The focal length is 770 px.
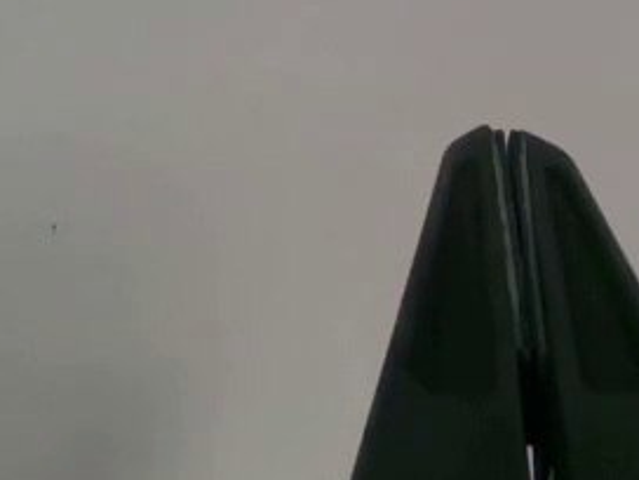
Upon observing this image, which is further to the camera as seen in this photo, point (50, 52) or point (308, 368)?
point (50, 52)

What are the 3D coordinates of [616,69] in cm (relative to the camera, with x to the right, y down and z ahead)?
(15.7, -9.0, 38.3)

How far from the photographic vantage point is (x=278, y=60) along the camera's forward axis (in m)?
0.420

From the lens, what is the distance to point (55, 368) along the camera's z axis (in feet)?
1.115

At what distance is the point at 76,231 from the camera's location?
0.375 meters

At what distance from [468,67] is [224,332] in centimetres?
18.6

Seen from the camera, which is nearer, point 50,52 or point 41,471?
point 41,471

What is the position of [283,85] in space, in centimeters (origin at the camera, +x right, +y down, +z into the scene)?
(-1.8, -8.2, 41.0)

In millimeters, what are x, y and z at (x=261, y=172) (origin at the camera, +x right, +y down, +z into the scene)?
(-26, -33, 378)

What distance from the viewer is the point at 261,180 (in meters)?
0.376

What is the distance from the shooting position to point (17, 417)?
331 millimetres

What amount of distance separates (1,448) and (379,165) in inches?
7.62

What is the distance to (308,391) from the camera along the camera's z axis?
1.037ft

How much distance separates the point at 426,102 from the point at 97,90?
175 millimetres

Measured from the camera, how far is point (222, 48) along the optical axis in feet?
1.418

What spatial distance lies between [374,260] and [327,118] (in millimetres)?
88

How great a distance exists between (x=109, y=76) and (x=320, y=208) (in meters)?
0.151

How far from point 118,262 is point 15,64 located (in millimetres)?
155

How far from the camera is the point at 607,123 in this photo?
36.3 cm

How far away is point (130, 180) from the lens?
38.8 centimetres
